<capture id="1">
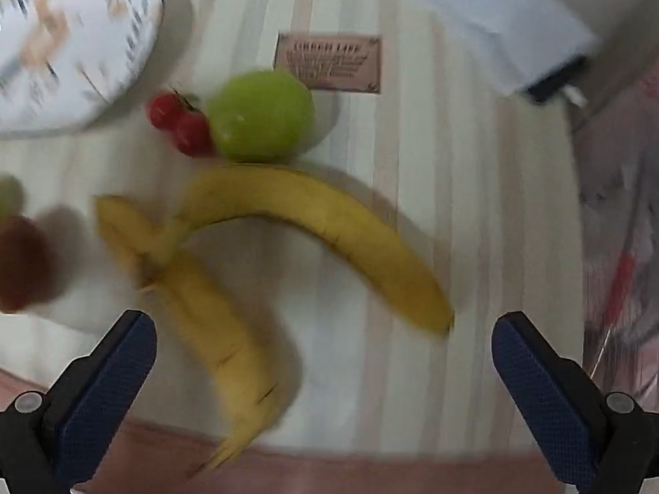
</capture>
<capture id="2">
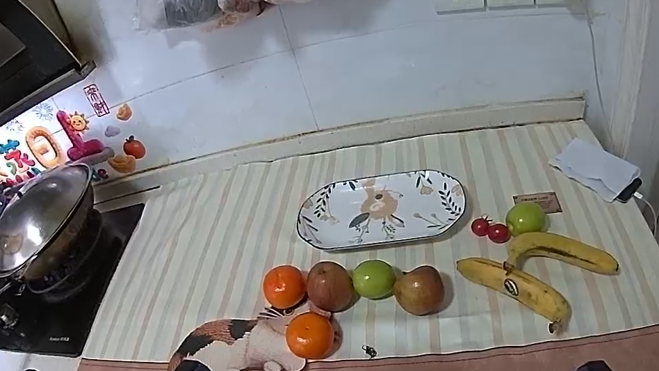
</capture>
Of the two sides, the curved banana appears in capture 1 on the left.
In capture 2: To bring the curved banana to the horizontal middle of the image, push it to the left.
